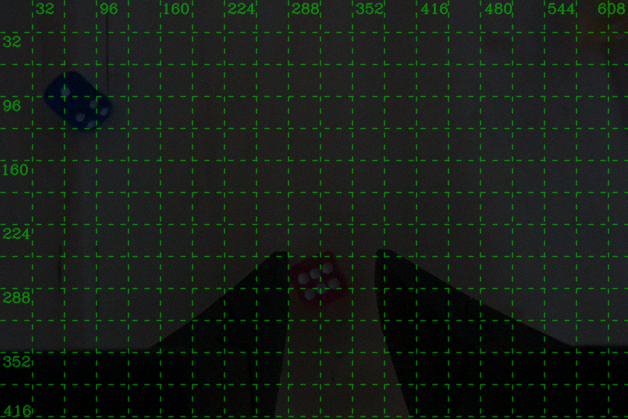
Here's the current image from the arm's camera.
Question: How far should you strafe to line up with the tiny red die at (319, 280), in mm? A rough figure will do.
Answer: Maybe 6 millimeters to the left.

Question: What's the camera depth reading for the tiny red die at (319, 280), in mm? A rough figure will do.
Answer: About 115 millimeters from the camera.

